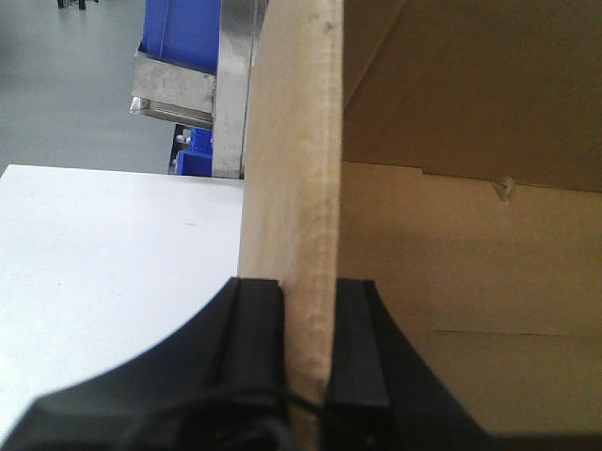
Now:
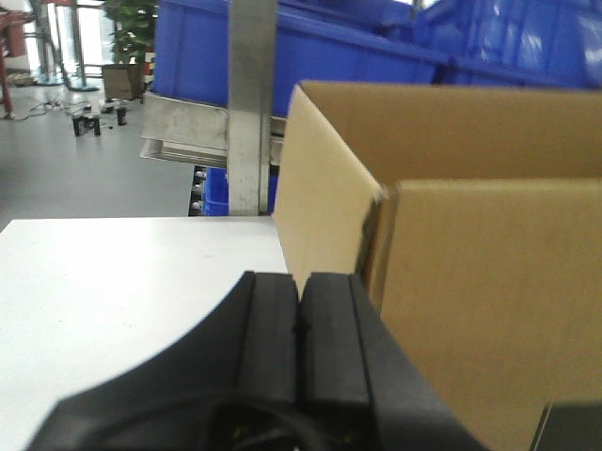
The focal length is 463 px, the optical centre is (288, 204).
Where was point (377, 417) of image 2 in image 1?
on the gripper
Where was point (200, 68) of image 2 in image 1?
[192, 32]
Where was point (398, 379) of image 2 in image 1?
on the gripper
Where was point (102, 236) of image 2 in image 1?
[92, 191]
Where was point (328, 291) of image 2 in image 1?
on the gripper
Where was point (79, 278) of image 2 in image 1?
[73, 239]
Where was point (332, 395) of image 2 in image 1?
on the gripper
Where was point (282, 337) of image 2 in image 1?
on the gripper
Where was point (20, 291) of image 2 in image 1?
[21, 250]
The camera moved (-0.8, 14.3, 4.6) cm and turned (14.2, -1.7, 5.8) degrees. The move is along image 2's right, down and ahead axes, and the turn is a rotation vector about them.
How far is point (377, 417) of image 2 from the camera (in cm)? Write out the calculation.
Match in image 1: it moves with the camera, so can't triangulate
Estimated depth ≈ 6.4 cm
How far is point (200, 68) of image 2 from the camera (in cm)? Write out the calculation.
Match in image 1: (192, 32)
Lens distortion: small
Without the rotation = (192, 32) rotated by (-14.2, 1.7, -5.8) degrees = (201, 163)
Disparity in y = 163 - 68 = 95 px
Pixels from centre = 163 - 204 = -41 px
Depth = (focal length · move down - pixels from centre · move ahead) / disparity = (463 · 14.3 - (-41) · 4.6) / 95 = (6620.9 - (-188.6)) / 95 = 6809.5 / 95 = 71.7 cm
